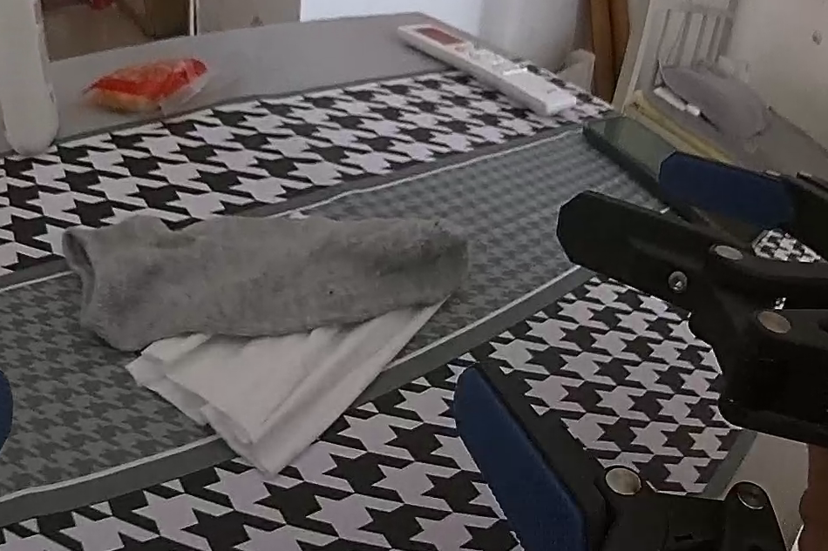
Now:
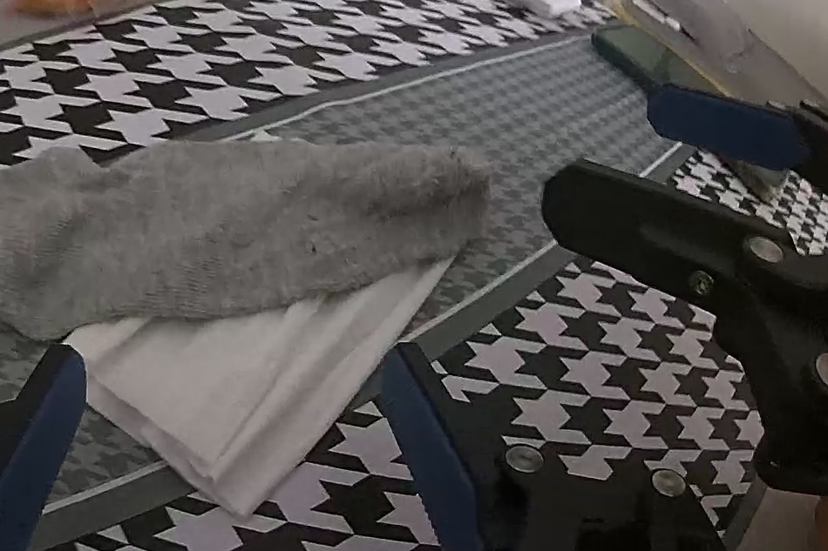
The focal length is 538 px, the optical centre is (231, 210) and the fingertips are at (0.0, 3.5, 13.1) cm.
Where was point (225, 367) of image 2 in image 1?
[264, 371]
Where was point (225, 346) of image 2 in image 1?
[264, 356]
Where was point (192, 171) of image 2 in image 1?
[242, 237]
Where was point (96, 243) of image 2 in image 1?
[170, 284]
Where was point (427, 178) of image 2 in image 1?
[416, 241]
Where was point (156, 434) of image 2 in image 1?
[213, 413]
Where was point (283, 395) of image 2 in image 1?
[305, 393]
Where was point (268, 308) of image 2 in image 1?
[296, 331]
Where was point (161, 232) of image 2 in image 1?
[219, 278]
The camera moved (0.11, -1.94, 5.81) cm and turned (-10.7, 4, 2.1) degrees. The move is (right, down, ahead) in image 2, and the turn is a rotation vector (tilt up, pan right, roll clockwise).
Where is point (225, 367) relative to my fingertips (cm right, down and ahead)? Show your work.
Match in image 1: (264, 371)
Lens distortion: small
Corrected for the turn = (264, 371) rotated by (10.7, -4, -2.1) degrees = (230, 265)
Parallax in y = 265 - 367 = -102 px
Pixels from centre = 265 - 210 = 55 px
Depth = (focal length × move down - pixels from centre × move ahead) / parallax = (538 × (-1.94) - 55 × 5.81) / (-102) = (-1043.72 - 319.55) / (-102) = -1363.27 / (-102) = 13.4 cm
Right of the camera = (x - centre x) × depth / focal length = (225 - 231) × 13.4 / 538 = -0.1 cm
Down from the camera = (y - centre y) × depth / focal length = (367 - 210) × 13.4 / 538 = 3.9 cm
Offset = (right, down, depth) - fingertips = (-0.1, 3.9, 13.4) - (0.0, 3.5, 13.1) = (-0.1, 0.4, 0.3) cm
Between the fingers? yes
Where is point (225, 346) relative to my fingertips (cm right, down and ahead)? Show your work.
Match in image 1: (264, 356)
Lens distortion: small
Corrected for the turn = (264, 356) rotated by (10.7, -4, -2.1) degrees = (229, 251)
Parallax in y = 251 - 346 = -95 px
Pixels from centre = 251 - 210 = 41 px
Depth = (focal length × move down - pixels from centre × move ahead) / parallax = (538 × (-1.94) - 41 × 5.81) / (-95) = (-1043.72 - 238.21) / (-95) = -1281.93 / (-95) = 13.5 cm
Right of the camera = (x - centre x) × depth / focal length = (225 - 231) × 13.5 / 538 = -0.2 cm
Down from the camera = (y - centre y) × depth / focal length = (346 - 210) × 13.5 / 538 = 3.4 cm
Offset = (right, down, depth) - fingertips = (-0.2, 3.4, 13.5) - (0.0, 3.5, 13.1) = (-0.2, -0.1, 0.4) cm
Between the fingers? yes
